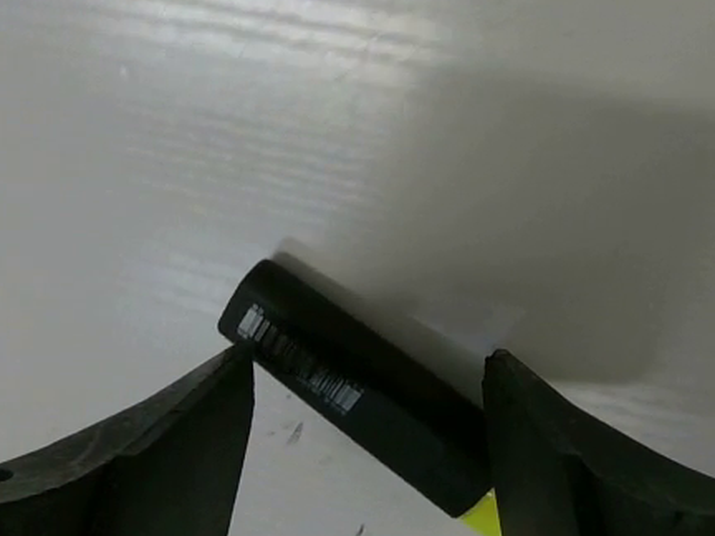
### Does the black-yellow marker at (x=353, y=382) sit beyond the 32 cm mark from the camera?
no

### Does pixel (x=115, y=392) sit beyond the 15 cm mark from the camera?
yes

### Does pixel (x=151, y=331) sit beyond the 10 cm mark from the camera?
yes

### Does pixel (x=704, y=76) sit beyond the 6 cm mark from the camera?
yes

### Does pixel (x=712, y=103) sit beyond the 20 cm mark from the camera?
no

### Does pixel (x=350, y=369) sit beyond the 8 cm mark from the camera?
yes

